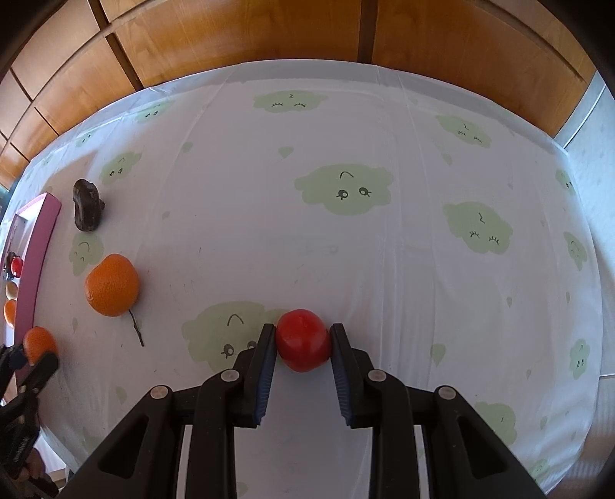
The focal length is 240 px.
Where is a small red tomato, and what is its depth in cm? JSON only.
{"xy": [302, 336], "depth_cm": 10.6}
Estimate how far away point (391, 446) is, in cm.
4.6
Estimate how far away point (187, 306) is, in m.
0.133
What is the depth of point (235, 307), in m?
0.132
